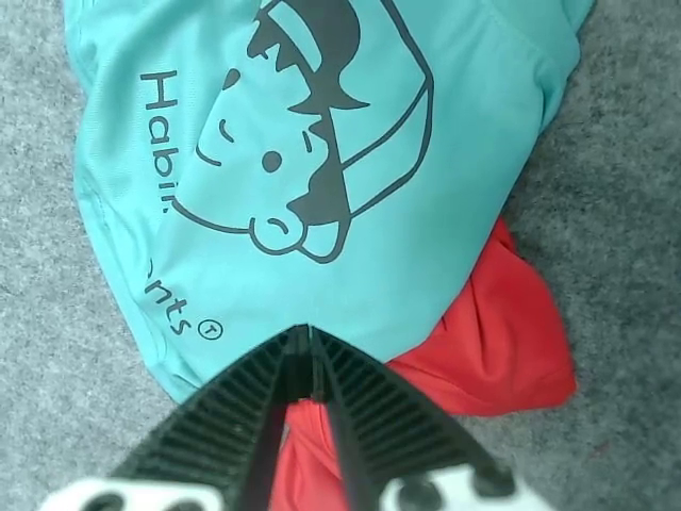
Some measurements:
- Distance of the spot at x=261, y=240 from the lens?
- around 21.7 centimetres
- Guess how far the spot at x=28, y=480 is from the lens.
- around 27.6 centimetres
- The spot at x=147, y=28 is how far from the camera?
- around 21.7 centimetres
